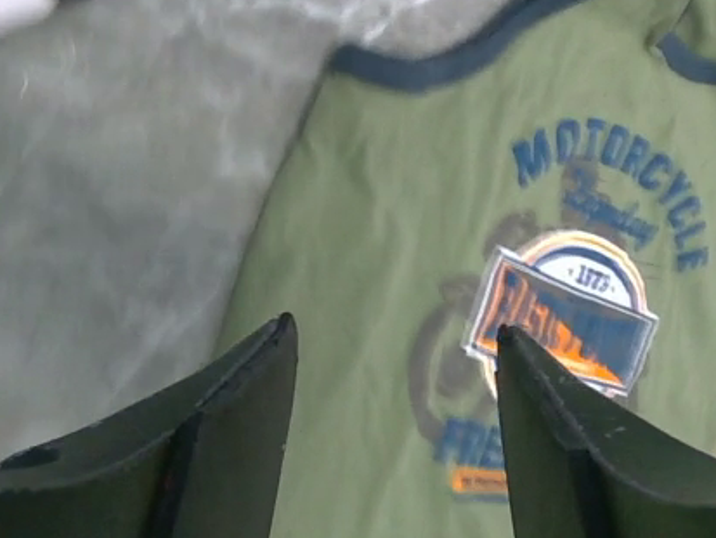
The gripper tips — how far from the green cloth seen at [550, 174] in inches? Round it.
11 inches.
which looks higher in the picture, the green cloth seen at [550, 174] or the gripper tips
The green cloth seen at [550, 174].
